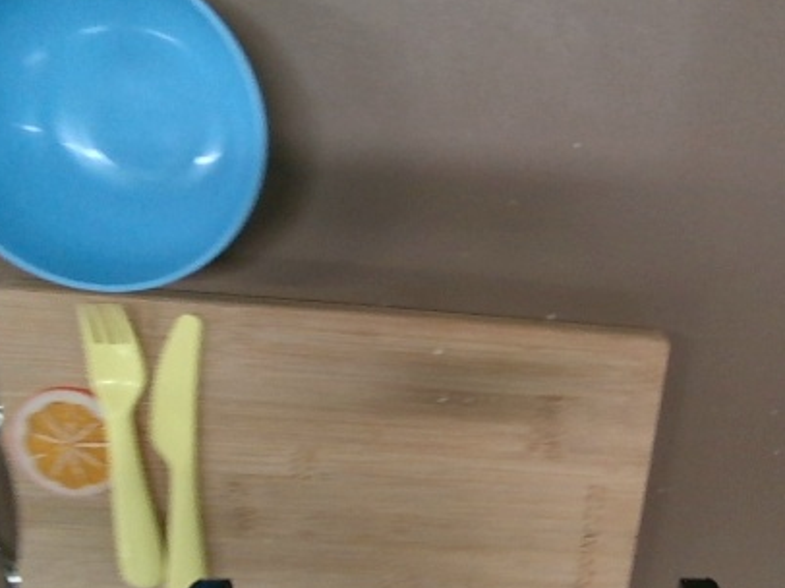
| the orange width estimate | 47 mm. |
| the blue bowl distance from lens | 324 mm. |
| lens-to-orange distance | 369 mm. |
